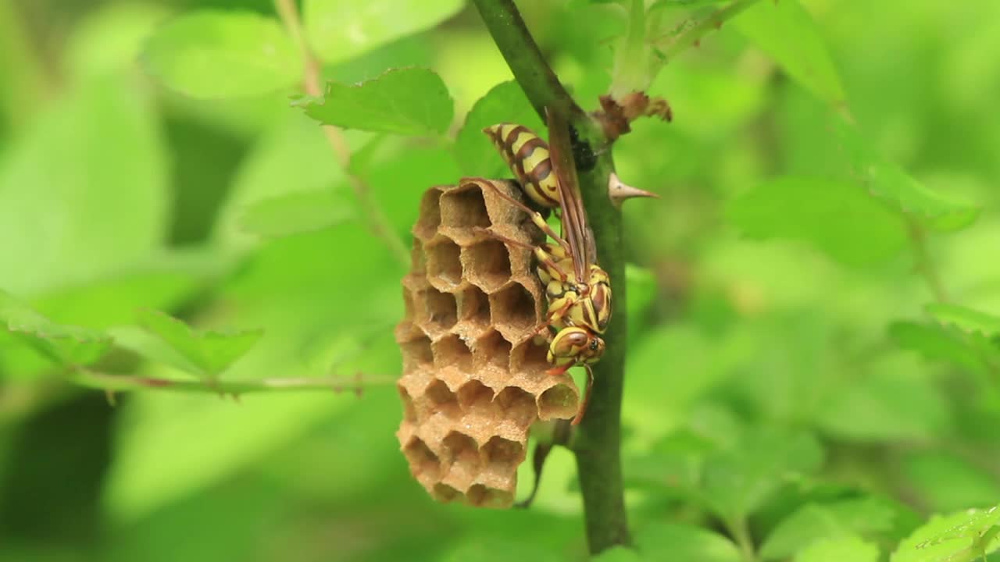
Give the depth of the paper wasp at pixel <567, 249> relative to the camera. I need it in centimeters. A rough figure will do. 13 cm
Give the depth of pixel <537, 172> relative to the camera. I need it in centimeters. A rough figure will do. 13 cm
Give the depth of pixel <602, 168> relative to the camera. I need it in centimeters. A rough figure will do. 13 cm
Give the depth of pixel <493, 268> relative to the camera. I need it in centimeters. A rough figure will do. 13 cm
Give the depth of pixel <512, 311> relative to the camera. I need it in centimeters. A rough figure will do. 13 cm
